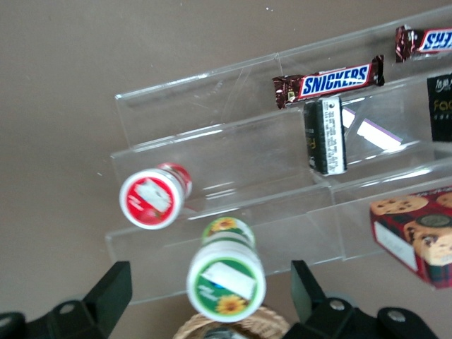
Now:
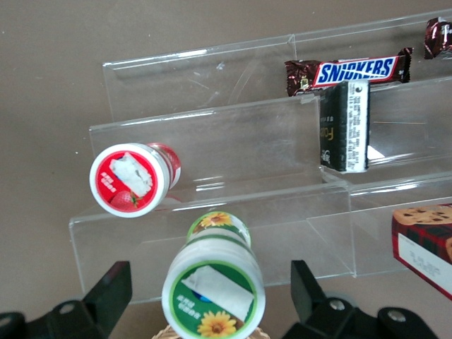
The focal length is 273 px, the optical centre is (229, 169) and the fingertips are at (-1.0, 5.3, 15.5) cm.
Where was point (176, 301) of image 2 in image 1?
[198, 289]
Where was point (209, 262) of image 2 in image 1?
[220, 259]
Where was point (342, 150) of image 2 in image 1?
[323, 157]
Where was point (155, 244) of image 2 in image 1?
[176, 247]
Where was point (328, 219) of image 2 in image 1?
[317, 214]
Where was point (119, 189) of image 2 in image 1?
[145, 208]
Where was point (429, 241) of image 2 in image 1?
[394, 227]
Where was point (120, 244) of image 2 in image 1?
[147, 250]
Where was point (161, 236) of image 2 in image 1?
[180, 240]
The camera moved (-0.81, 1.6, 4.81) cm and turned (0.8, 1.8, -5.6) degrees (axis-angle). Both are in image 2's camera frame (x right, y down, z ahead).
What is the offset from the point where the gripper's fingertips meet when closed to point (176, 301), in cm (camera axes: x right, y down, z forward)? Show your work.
Same point in image 1: (198, 289)
Lens distortion: small
Without the rotation = (198, 289) rotated by (-0.8, -1.8, 5.6) degrees = (177, 290)
Disparity in y = 290 − 301 = -11 px
Pixels from centre = 290 − 169 = 121 px
Depth = (focal length × move down − pixels from centre × move ahead) / disparity = (273 × 1.6 − 121 × 4.81) / (-11) = (436.8 − 582.01) / (-11) = -145.21 / (-11) = 13.2 cm
Right of the camera = (x − centre x) × depth / focal length = (176 − 229) × 13.2 / 273 = -2.6 cm
Down from the camera = (y − centre y) × depth / focal length = (301 − 169) × 13.2 / 273 = 6.4 cm
Offset = (right, down, depth) − fingertips = (-2.6, 6.4, 13.2) − (-1.0, 5.3, 15.5) = (-1.6, 1.1, -2.3) cm
Would closing now pinch that exact spot? yes
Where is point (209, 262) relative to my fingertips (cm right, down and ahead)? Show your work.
Same point in image 1: (220, 259)
Lens distortion: small
Without the rotation = (220, 259) rotated by (-0.8, -1.8, 5.6) degrees = (202, 262)
Disparity in x = 202 − 209 = -7 px, too small to triangulate
Estimated depth ≈ 13.7 cm
Right of the camera = (x − centre x) × depth / focal length = (209 − 229) × 13.7 / 273 = -1.0 cm
Down from the camera = (y − centre y) × depth / focal length = (262 − 169) × 13.7 / 273 = 4.7 cm
Offset = (right, down, depth) − fingertips = (-1.0, 4.7, 13.7) − (-1.0, 5.3, 15.5) = (0.0, -0.6, -1.8) cm
Would closing now pinch that exact spot? yes
